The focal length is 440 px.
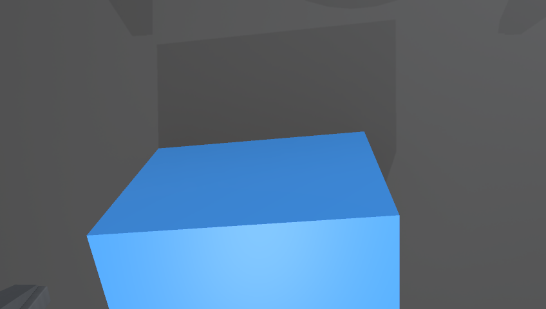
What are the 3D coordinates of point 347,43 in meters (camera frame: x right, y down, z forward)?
(0.025, -0.037, 0.146)

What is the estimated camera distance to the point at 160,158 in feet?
0.505

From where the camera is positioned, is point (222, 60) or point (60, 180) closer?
point (222, 60)

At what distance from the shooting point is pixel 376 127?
156 mm

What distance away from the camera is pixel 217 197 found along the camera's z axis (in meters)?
0.120

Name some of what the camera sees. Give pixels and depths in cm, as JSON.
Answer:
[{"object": "block", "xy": [254, 228], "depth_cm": 10.5}]

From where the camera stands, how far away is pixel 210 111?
0.158 metres

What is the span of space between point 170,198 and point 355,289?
5.5cm

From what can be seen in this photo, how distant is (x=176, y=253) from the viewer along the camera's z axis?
109 millimetres

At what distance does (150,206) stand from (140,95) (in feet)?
0.175

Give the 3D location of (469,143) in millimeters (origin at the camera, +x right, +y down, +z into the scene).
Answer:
(70, -4, 157)

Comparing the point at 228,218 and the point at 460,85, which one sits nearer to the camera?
the point at 228,218

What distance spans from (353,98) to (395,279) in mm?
67

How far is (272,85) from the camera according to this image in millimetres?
153

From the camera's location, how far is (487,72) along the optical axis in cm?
14.7

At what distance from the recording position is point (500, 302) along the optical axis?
7.15 inches

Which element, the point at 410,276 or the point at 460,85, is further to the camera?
the point at 410,276

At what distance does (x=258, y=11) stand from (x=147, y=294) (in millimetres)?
93
